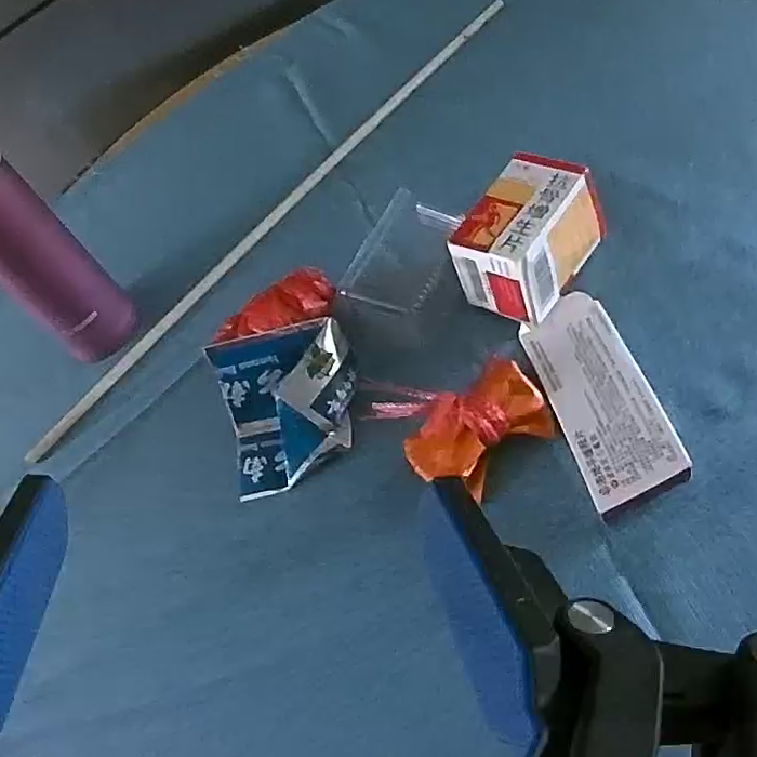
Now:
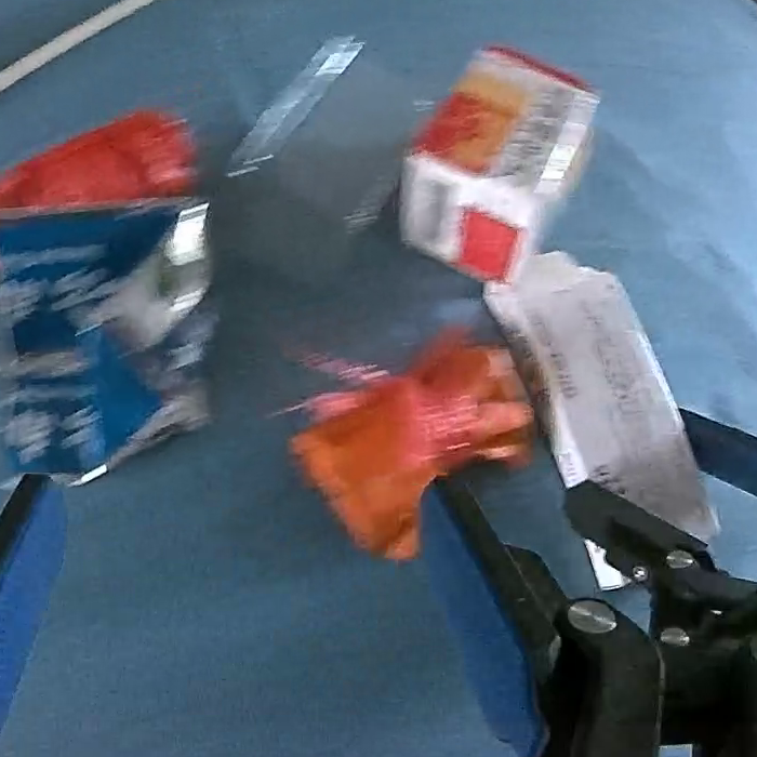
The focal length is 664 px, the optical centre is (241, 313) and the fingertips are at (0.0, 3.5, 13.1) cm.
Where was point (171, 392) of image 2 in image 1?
[327, 429]
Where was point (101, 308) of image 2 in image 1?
[279, 389]
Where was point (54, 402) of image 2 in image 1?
[263, 450]
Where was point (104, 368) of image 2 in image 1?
[284, 423]
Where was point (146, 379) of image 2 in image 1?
[313, 424]
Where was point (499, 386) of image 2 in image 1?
[521, 386]
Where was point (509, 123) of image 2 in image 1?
[511, 211]
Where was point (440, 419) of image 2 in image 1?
[477, 417]
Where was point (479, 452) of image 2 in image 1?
[509, 431]
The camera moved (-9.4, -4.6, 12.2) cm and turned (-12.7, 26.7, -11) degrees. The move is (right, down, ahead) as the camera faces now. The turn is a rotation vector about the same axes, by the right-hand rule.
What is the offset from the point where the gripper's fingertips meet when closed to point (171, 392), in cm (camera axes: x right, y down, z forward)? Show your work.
Match in image 1: (327, 429)
Lens distortion: small
Corrected for the turn = (327, 429) rotated by (12.7, -26.7, 11) degrees = (-1, 265)
Parallax in x = -1 − 171 = -172 px
Pixels from centre = -1 − 241 = -242 px
Depth = (focal length × move right − pixels from centre × move ahead) ÷ parallax = (664 × (-9.4) − (-242) × 12.2) ÷ (-172) = (-6241.6 − (-2952.4)) ÷ (-172) = -3289.2 ÷ (-172) = 19.1 cm
Right of the camera = (x − centre x) × depth ÷ focal length = (171 − 241) × 19.1 ÷ 664 = -2.0 cm
Down from the camera = (y − centre y) × depth ÷ focal length = (392 − 313) × 19.1 ÷ 664 = 2.3 cm
Offset = (right, down, depth) − fingertips = (-2.0, 2.3, 19.1) − (0.0, 3.5, 13.1) = (-2.0, -1.2, 6.0) cm
If I closed now, would that point be between the fingertips? no
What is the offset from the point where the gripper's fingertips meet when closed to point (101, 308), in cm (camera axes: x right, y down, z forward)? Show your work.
Match in image 1: (279, 389)
Lens distortion: small
Corrected for the turn = (279, 389) rotated by (12.7, -26.7, 11) degrees = (-48, 214)
Parallax in x = -48 − 101 = -149 px
Pixels from centre = -48 − 241 = -289 px
Depth = (focal length × move right − pixels from centre × move ahead) ÷ parallax = (664 × (-9.4) − (-289) × 12.2) ÷ (-149) = (-6241.6 − (-3525.8)) ÷ (-149) = -2715.8 ÷ (-149) = 18.2 cm
Right of the camera = (x − centre x) × depth ÷ focal length = (101 − 241) × 18.2 ÷ 664 = -3.8 cm
Down from the camera = (y − centre y) × depth ÷ focal length = (308 − 313) × 18.2 ÷ 664 = -0.1 cm
Offset = (right, down, depth) − fingertips = (-3.8, -0.1, 18.2) − (0.0, 3.5, 13.1) = (-3.8, -3.6, 5.1) cm
If I closed now, would that point be between the fingertips? no
